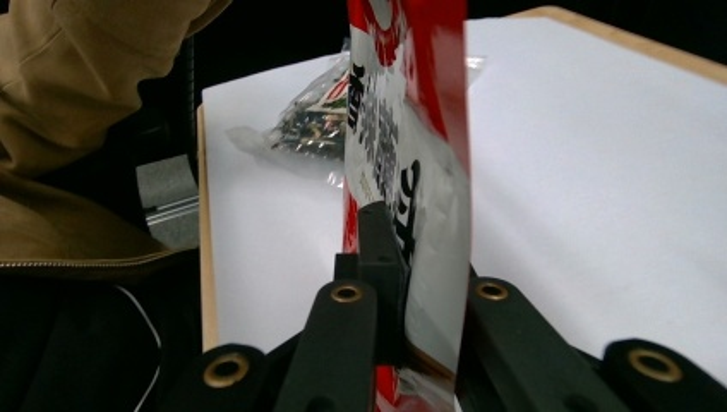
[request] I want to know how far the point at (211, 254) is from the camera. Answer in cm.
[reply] Close to 30.0cm.
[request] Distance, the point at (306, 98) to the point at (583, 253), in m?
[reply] About 0.308m apart.
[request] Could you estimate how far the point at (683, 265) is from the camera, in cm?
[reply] Approximately 23.3cm.
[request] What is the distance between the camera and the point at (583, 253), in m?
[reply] 0.249m, roughly.
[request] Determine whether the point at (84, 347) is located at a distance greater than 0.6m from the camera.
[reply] No
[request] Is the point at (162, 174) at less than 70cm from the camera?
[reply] No
